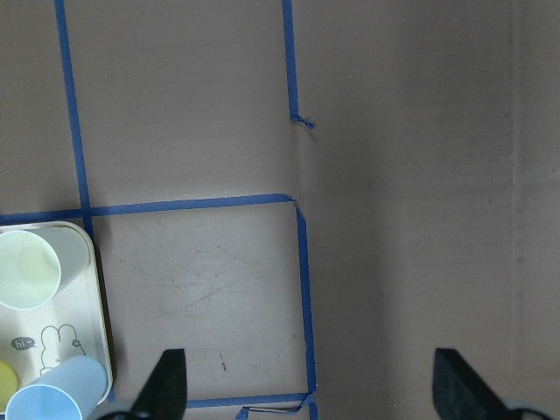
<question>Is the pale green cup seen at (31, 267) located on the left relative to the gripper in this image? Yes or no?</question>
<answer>yes</answer>
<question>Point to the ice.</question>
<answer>not found</answer>
